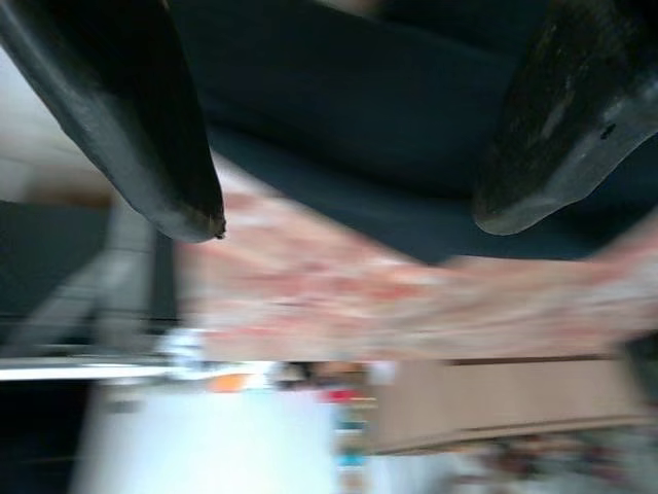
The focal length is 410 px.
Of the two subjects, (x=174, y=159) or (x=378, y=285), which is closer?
(x=174, y=159)

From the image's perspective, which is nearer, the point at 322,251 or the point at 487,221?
the point at 487,221

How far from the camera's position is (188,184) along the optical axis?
0.250ft

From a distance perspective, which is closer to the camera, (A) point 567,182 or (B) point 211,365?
(A) point 567,182

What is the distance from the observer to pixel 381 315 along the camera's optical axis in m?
0.530

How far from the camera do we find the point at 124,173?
0.207 ft

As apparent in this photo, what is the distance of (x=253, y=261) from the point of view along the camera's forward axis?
1.211ft

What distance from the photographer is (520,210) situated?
8.0 cm

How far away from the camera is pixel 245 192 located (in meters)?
0.274

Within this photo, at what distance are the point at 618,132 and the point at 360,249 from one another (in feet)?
0.996

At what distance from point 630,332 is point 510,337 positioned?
25.0 cm

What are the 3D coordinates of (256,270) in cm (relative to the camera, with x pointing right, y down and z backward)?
(-6.9, 1.3, -38.3)

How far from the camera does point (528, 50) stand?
2.88 inches

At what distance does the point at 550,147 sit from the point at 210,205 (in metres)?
0.068

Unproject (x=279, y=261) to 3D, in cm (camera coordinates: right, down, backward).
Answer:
(-4.6, 0.6, -37.3)

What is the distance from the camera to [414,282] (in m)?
0.442

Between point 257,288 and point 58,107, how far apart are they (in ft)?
1.222
